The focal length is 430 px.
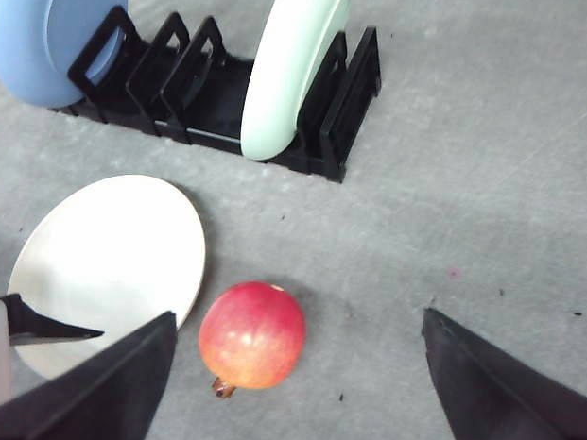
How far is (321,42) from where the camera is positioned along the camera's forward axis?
12.05 inches

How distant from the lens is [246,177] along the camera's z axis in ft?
1.447

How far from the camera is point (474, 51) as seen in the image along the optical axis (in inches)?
17.33

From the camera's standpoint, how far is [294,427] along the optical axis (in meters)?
0.331

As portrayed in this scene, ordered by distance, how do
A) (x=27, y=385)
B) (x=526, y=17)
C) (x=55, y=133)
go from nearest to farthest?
(x=27, y=385)
(x=526, y=17)
(x=55, y=133)

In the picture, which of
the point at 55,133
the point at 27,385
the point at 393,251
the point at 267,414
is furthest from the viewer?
the point at 55,133

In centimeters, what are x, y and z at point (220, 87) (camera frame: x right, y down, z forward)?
(-8.4, -15.3, 49.5)

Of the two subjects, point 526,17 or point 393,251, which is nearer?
point 393,251

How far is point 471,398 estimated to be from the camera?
9.6 cm

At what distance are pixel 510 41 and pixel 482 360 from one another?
44.2cm

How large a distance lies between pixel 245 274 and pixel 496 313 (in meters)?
0.214

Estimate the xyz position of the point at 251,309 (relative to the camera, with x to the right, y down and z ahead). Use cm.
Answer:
(-3.0, 6.4, 30.5)

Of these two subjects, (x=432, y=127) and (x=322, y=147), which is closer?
(x=322, y=147)

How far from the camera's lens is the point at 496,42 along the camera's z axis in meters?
0.439

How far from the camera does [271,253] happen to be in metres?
0.398

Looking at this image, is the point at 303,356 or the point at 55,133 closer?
the point at 303,356

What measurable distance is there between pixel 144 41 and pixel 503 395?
0.569 m

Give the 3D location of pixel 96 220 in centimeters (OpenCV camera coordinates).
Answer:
(-20.7, 0.1, 45.5)

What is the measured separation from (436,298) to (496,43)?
27.7 centimetres

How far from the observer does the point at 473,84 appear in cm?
42.4

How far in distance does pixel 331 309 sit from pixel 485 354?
0.891ft

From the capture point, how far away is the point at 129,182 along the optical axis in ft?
1.464
